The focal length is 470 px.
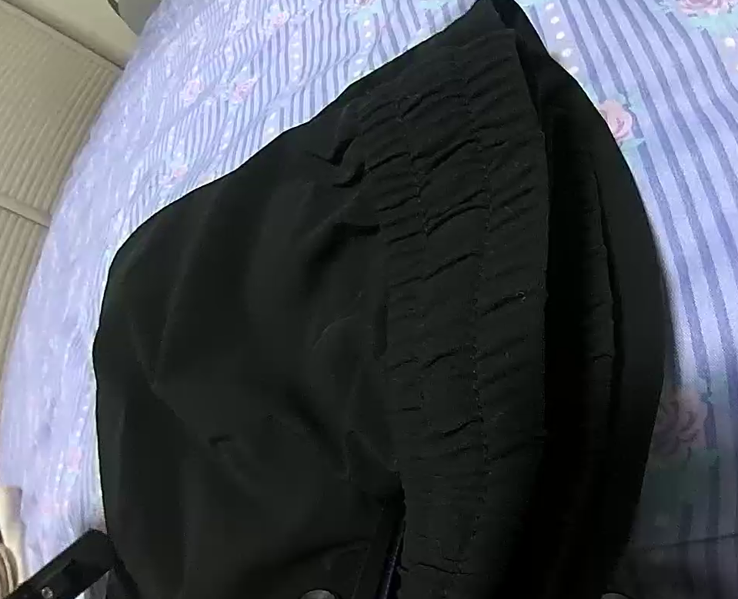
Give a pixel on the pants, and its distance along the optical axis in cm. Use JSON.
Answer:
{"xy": [274, 334], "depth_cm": 16.4}

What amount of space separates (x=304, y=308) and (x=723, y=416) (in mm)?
128

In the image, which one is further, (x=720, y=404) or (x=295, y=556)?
(x=295, y=556)

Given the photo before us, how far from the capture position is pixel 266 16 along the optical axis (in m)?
0.363

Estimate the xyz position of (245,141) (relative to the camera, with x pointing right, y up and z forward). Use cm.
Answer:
(-7.8, 9.7, 27.1)

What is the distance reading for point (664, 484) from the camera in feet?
0.277

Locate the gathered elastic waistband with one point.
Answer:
(465, 257)

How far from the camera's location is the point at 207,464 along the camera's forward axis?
167 millimetres

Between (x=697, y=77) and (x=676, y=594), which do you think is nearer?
(x=676, y=594)

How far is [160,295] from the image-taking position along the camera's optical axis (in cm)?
21.0

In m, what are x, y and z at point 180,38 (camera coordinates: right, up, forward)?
(-0.329, 0.439, 0.653)

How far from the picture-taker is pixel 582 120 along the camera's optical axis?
0.123 m

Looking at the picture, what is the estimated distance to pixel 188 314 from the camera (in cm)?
18.7

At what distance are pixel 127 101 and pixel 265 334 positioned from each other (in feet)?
2.867

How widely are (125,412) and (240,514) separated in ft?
0.292

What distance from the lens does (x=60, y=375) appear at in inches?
16.67

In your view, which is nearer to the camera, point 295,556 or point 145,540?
point 295,556

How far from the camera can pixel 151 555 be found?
0.563 ft

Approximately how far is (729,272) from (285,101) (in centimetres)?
24.4
